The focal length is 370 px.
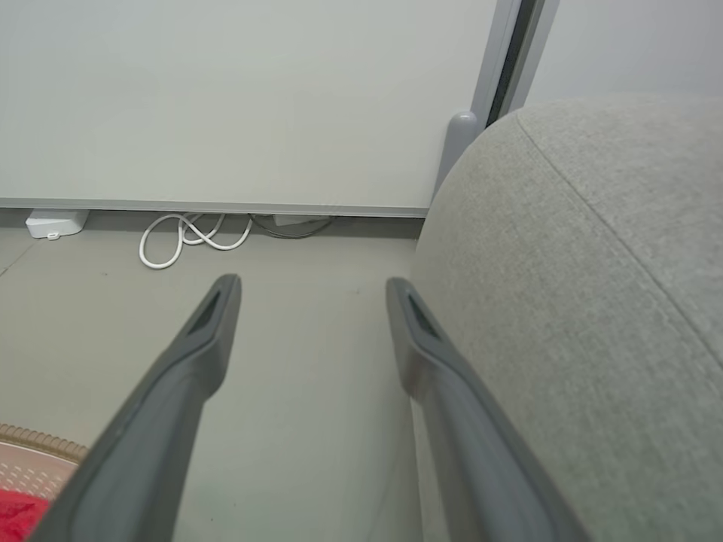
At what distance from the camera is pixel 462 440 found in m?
0.064

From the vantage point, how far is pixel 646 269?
0.462 feet

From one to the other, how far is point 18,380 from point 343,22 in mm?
617

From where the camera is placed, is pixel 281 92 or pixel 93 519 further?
pixel 281 92

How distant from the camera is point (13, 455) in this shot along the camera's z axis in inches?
9.40

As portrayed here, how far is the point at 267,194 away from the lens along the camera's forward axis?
610mm

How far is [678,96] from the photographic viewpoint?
257 millimetres

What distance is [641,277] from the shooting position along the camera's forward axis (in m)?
0.140

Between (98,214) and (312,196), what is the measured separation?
46.3cm

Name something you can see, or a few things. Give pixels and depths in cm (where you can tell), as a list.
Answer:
- pale partition panel (176, 98): 49.7 cm
- white cable (191, 241)

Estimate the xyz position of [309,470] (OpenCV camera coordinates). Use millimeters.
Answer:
(-56, 213, 388)

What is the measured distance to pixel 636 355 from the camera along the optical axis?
12.6 centimetres

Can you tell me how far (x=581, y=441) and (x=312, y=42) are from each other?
50.7 centimetres

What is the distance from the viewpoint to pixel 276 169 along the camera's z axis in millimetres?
581

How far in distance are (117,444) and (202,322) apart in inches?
1.34

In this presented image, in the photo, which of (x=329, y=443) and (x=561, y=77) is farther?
(x=561, y=77)

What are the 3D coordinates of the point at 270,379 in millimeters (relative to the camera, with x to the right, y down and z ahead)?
(-117, 140, 463)

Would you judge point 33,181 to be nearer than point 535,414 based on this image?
No
